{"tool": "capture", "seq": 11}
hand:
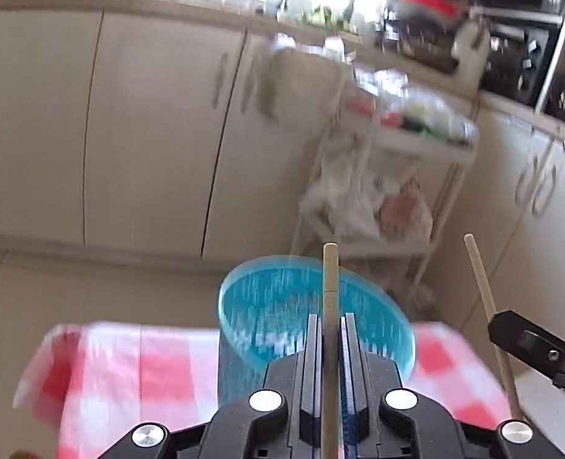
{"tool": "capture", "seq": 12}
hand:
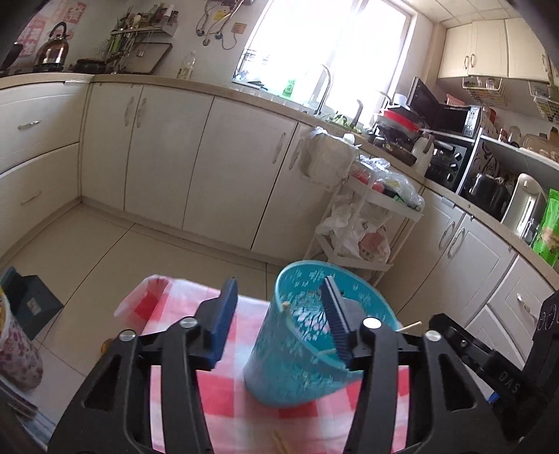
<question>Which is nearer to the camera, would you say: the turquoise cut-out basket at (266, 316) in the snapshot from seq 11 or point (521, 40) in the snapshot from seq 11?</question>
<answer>turquoise cut-out basket at (266, 316) in the snapshot from seq 11</answer>
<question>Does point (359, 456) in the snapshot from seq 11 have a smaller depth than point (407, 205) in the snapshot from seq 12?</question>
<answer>Yes</answer>
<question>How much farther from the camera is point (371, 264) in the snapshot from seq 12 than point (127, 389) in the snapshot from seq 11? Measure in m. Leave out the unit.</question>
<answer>0.555</answer>
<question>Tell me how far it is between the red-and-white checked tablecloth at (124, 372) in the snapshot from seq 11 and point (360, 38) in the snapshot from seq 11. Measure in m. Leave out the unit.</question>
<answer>0.979</answer>
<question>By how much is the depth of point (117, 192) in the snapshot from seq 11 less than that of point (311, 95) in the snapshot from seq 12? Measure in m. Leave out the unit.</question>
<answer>0.279</answer>
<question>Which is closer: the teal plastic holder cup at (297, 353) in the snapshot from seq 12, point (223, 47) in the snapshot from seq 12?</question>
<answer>teal plastic holder cup at (297, 353) in the snapshot from seq 12</answer>
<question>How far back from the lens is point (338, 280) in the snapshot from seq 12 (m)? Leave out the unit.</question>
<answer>0.233</answer>
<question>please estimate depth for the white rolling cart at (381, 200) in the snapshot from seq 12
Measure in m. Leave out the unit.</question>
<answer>0.696</answer>
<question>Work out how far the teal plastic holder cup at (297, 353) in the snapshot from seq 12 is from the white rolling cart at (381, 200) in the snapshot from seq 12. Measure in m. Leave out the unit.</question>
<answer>0.687</answer>
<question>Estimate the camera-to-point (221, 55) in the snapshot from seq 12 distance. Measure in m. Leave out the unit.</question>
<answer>1.033</answer>
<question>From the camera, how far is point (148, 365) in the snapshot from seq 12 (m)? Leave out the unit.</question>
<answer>0.063</answer>
